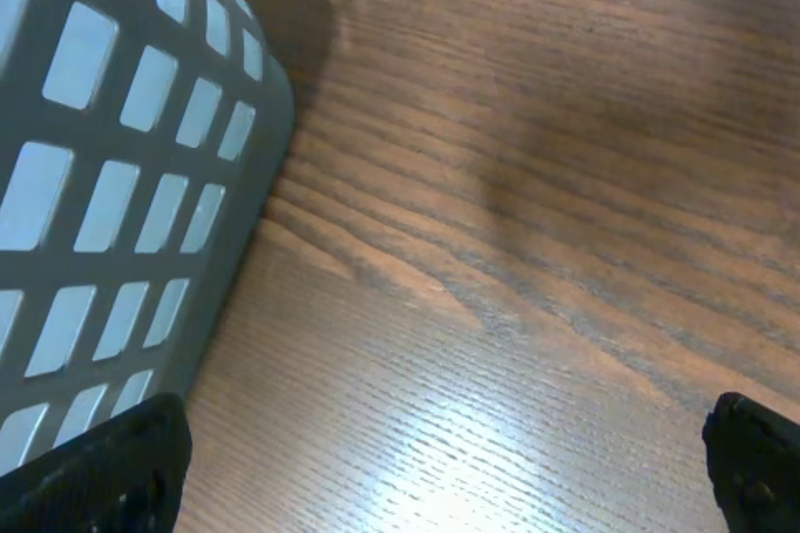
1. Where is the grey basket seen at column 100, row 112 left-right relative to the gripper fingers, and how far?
Left by 8.3 cm
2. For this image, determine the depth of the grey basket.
13.1 cm
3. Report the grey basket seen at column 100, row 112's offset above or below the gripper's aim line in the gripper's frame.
Up by 4.2 cm
